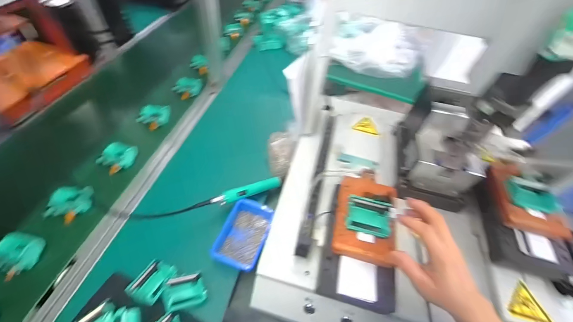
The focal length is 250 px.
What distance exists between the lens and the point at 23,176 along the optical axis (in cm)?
76.5

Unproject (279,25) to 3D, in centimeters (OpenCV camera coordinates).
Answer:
(-3.2, -64.7, 119.5)

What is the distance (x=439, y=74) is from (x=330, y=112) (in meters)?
0.840

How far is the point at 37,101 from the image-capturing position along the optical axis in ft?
2.632

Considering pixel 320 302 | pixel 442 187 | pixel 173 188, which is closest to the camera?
pixel 320 302

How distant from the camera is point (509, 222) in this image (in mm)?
451

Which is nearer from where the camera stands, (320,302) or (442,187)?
(320,302)

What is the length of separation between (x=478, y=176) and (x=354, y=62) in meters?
0.848

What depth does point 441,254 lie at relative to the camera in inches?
13.22

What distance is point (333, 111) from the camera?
0.749 m

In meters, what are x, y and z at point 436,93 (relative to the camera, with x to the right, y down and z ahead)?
(0.317, -0.142, 0.531)

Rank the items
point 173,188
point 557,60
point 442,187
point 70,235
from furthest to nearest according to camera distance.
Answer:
point 173,188 → point 70,235 → point 442,187 → point 557,60

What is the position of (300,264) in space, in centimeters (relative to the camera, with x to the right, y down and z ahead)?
(2.7, 19.6, 47.3)

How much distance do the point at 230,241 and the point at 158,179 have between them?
29.5 centimetres

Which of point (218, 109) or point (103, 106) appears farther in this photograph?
point (103, 106)

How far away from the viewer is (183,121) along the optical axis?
2.763 ft

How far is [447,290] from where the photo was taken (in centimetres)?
33.3

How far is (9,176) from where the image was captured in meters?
0.739

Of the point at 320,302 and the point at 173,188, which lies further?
the point at 173,188

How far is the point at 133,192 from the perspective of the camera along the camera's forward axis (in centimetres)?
65.6

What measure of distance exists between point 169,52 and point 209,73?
46.4 cm

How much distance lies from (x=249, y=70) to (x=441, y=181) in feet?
2.632

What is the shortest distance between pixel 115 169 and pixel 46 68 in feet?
1.568
